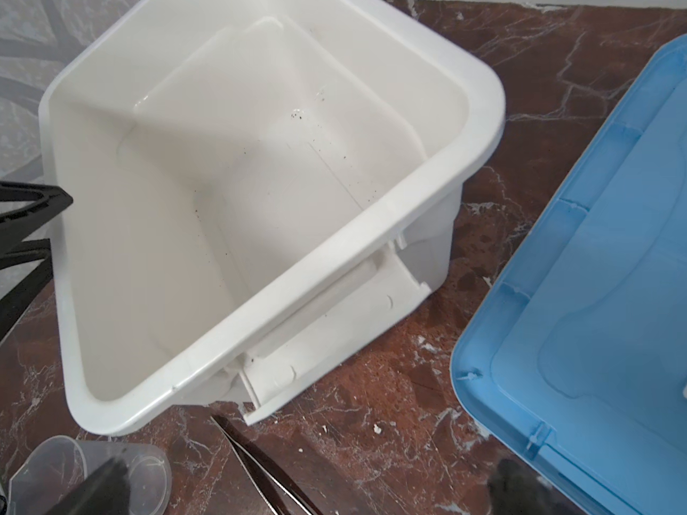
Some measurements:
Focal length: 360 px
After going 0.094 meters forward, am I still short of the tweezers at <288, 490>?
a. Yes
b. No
a

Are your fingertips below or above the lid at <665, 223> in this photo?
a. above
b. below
b

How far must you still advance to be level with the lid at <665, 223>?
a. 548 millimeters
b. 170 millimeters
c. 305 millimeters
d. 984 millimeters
b

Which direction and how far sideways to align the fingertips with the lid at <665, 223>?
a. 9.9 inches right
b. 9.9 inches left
a

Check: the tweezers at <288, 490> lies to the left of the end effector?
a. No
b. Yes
b

